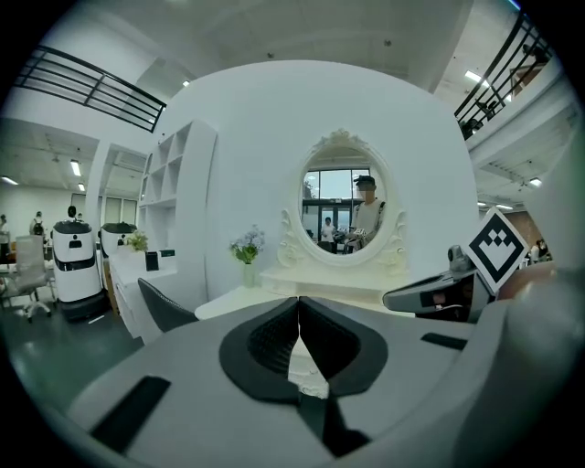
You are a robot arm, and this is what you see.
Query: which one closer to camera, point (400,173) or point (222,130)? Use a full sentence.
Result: Of the two, point (400,173) and point (222,130), the one nearest the camera is point (400,173).
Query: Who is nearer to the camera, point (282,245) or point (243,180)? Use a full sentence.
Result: In the comparison between point (282,245) and point (243,180), the closer to the camera is point (282,245).
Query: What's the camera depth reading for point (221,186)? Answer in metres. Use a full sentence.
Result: The estimated depth of point (221,186) from the camera is 0.946 meters.
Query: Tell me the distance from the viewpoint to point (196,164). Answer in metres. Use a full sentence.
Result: From where the picture was taken, point (196,164) is about 0.860 meters away.
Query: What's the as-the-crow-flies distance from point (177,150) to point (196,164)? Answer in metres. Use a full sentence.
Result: The segment joining point (177,150) and point (196,164) has a length of 0.280 meters.
